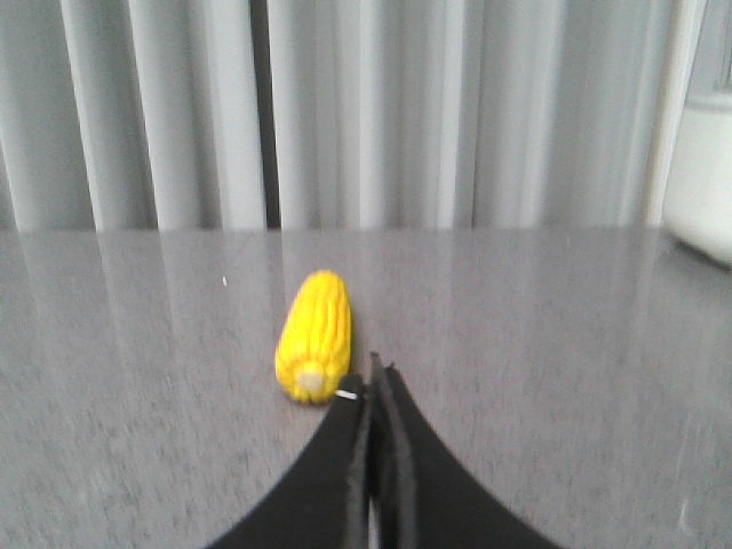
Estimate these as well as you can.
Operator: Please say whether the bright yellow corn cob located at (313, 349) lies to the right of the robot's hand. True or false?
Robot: false
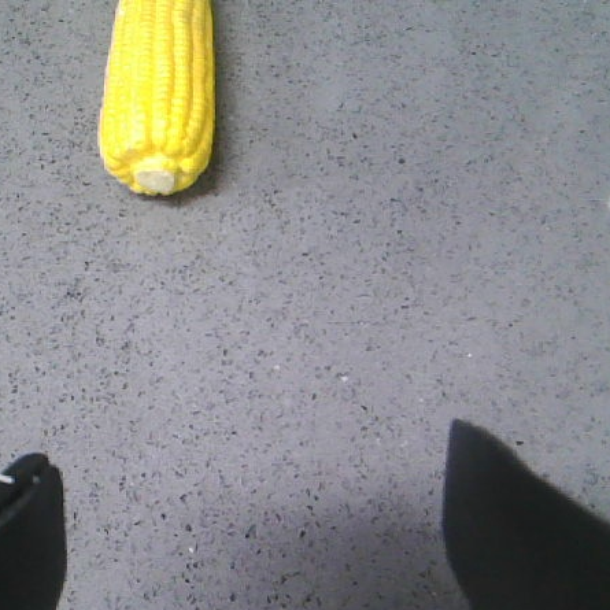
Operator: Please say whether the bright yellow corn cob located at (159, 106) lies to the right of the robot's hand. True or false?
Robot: false
